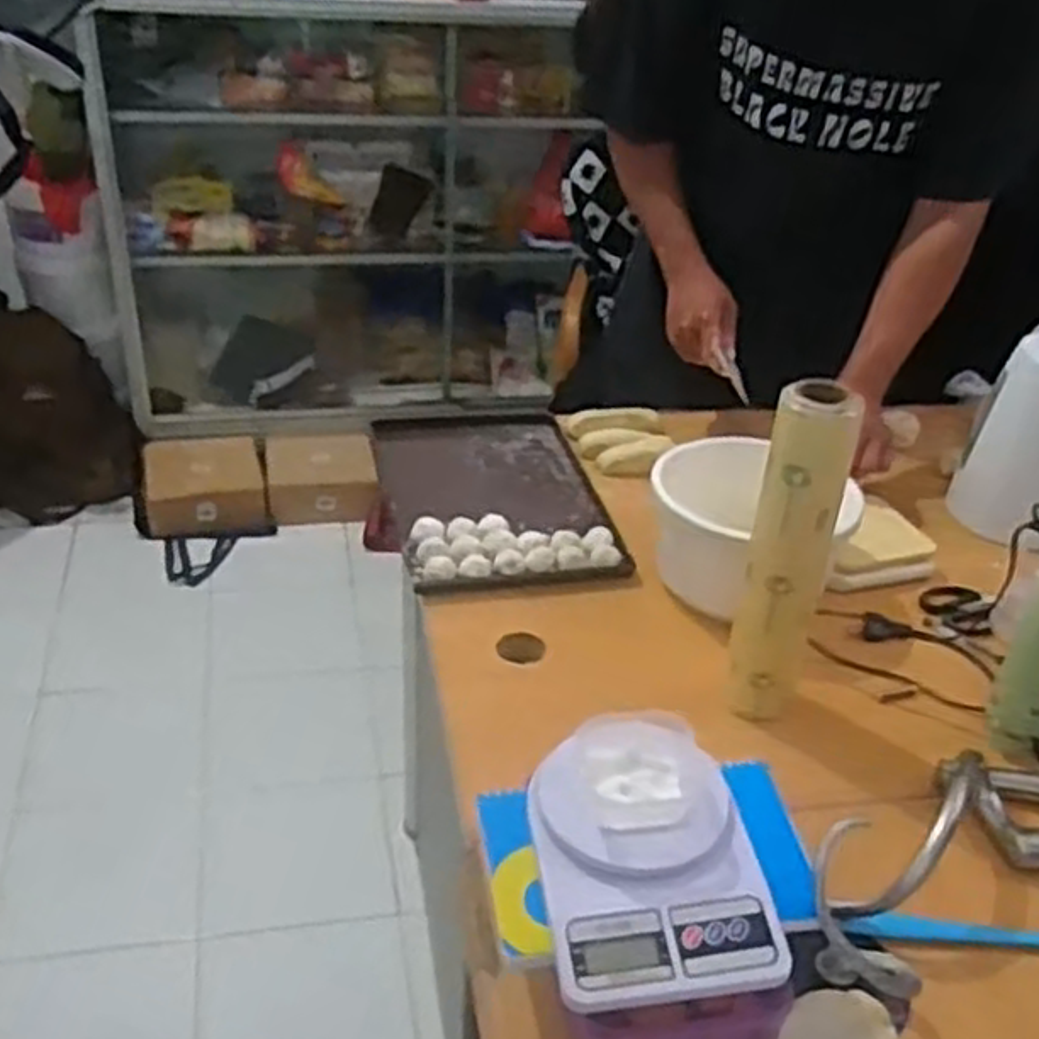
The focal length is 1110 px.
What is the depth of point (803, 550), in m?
0.924
